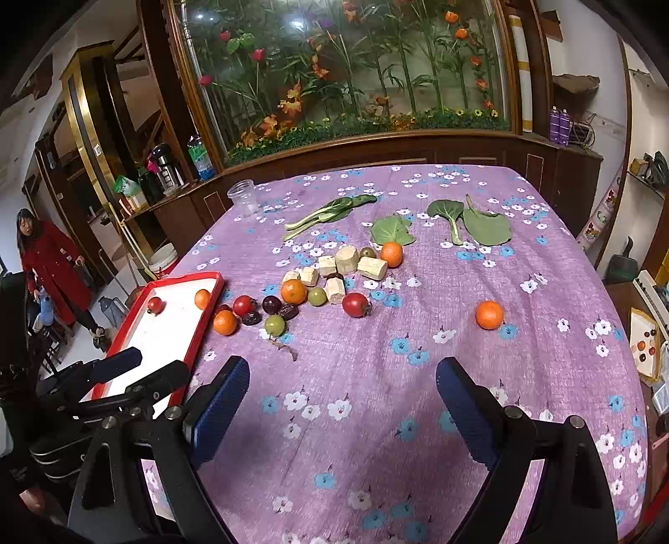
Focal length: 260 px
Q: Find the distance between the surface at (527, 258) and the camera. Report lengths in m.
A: Maybe 0.326 m.
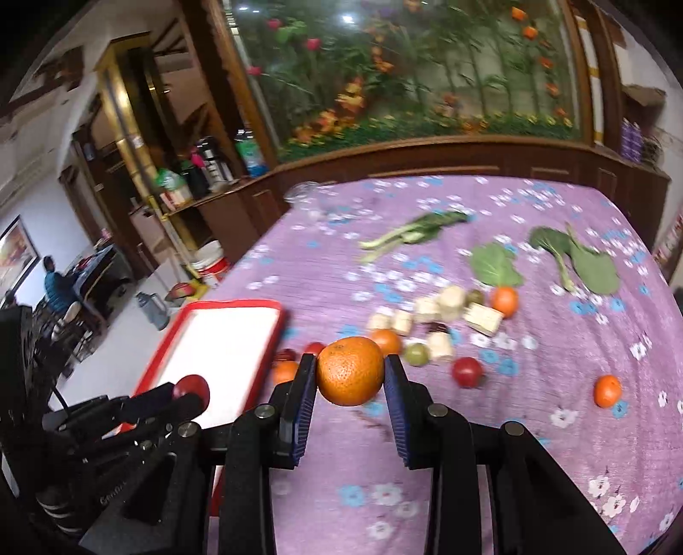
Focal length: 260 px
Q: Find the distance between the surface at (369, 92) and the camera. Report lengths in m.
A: Maybe 1.021 m.
